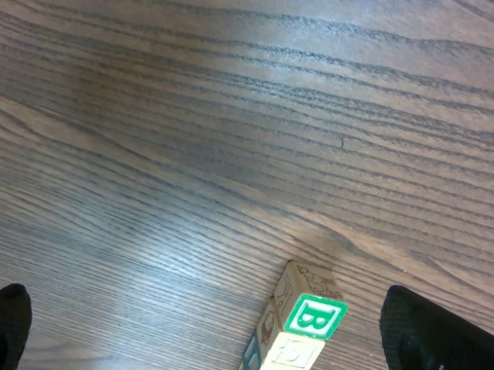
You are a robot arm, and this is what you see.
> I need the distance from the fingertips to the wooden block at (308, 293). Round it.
11 cm.
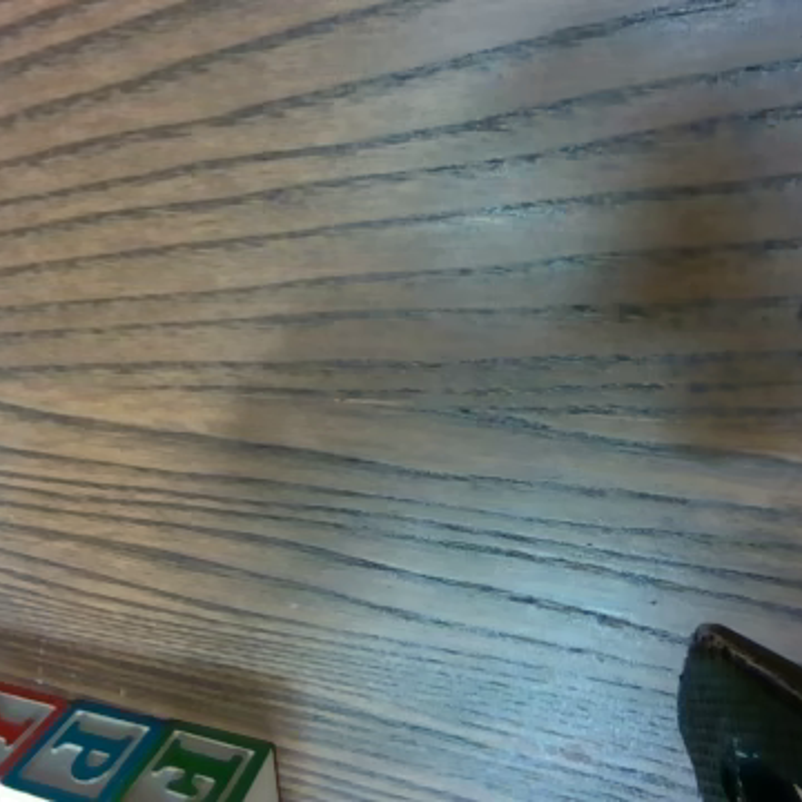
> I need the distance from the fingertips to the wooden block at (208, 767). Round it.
9 cm.
